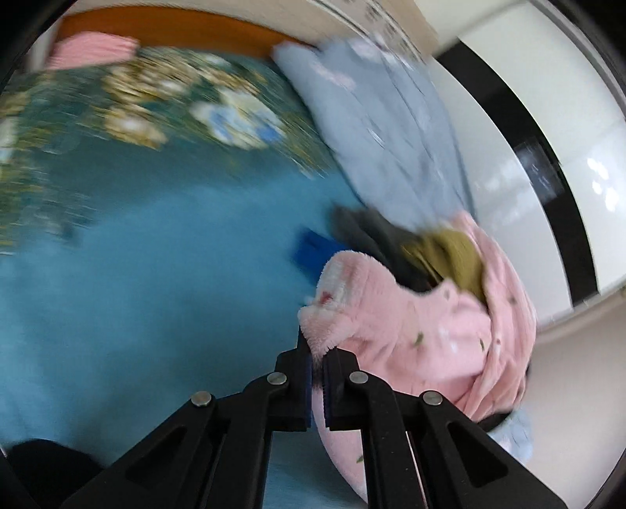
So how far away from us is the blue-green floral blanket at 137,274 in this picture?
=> 20.2 centimeters
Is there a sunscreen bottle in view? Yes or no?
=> No
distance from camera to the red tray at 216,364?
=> This photo doesn't show any red tray.
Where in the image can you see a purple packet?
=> I can't see the purple packet here.
